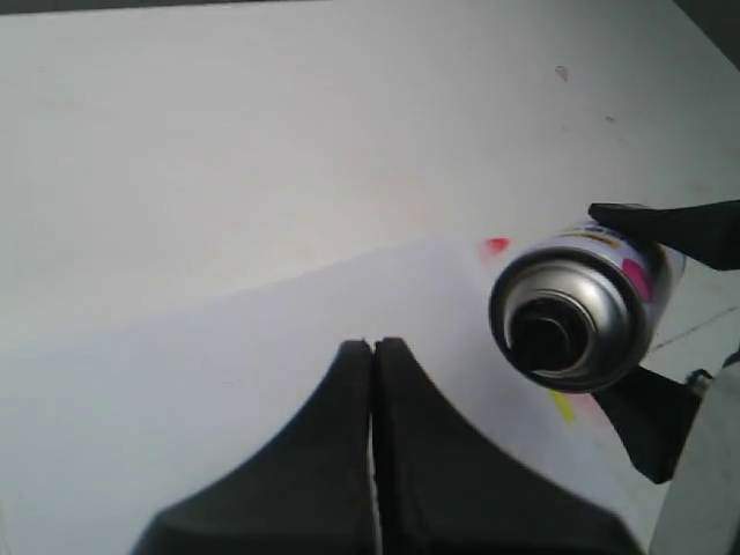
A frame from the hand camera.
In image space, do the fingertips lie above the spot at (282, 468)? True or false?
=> True.
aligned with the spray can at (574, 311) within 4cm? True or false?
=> False.
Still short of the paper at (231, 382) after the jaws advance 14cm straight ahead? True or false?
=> True.
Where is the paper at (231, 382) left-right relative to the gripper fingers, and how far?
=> Left: 8.0cm.
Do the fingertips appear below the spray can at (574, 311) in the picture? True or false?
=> True.
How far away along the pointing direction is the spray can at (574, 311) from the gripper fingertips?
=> Around 9.6cm.
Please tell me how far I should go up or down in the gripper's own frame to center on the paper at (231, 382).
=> Down: 11.2cm.
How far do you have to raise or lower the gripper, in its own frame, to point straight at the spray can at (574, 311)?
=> Down: 2.7cm.
